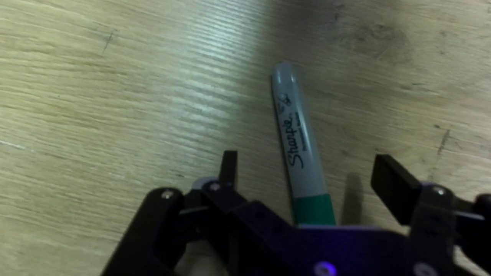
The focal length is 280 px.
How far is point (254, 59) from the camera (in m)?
0.20
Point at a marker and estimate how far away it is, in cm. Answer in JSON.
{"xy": [312, 203], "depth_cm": 16.1}
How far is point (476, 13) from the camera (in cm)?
23.0
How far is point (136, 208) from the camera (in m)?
0.16
